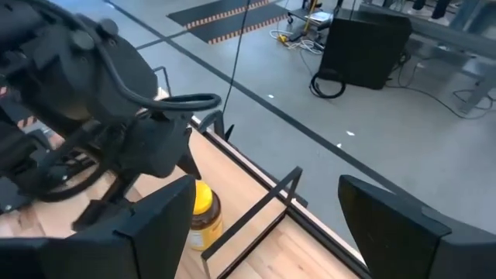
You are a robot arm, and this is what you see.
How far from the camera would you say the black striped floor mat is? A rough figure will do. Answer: Around 322 centimetres.
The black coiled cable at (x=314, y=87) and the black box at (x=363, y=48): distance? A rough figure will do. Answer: I'd say 49 centimetres.
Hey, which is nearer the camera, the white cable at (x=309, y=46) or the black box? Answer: I'd say the black box.
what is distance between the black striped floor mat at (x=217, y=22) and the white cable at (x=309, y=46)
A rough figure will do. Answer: Somewhere around 123 centimetres.
